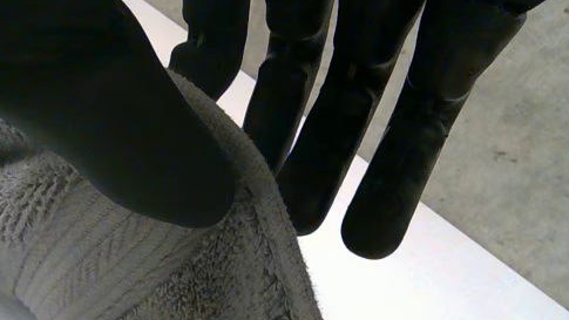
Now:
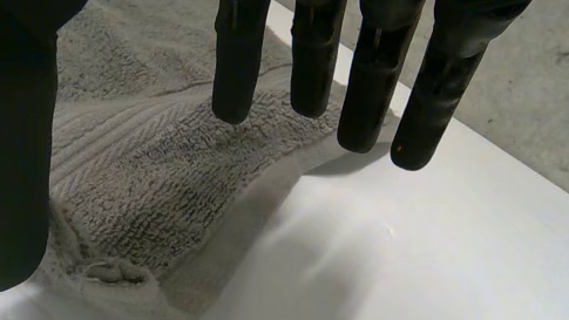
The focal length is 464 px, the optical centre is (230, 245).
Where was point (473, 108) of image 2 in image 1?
[428, 188]
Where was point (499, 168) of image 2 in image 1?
[448, 243]
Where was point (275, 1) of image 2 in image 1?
hidden
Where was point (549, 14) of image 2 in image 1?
[488, 121]
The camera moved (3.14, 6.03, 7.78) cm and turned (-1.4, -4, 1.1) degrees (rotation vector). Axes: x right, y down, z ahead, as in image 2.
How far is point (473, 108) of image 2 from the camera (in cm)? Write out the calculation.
In image 1: (428, 188)
Lens distortion: small
Without the rotation = (428, 188) rotated by (1.4, 4, -1.1) degrees = (467, 170)
Parallax in y = 170 - 108 = 62 px
Pixels from centre = 170 - 245 = -75 px
Depth = (focal length × move down - pixels from centre × move ahead) / parallax = (464 × 6.03 - (-75) × 7.78) / 62 = (2797.92 - (-583.5)) / 62 = 3381.42 / 62 = 54.5 cm
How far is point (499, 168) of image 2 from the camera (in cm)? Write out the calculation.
In image 1: (448, 243)
Lens distortion: small
Without the rotation = (448, 243) rotated by (1.4, 4, -1.1) degrees = (489, 227)
Parallax in y = 227 - 168 = 59 px
Pixels from centre = 227 - 245 = -18 px
Depth = (focal length × move down - pixels from centre × move ahead) / parallax = (464 × 6.03 - (-18) × 7.78) / 59 = (2797.92 - (-140.04)) / 59 = 2937.96 / 59 = 49.8 cm
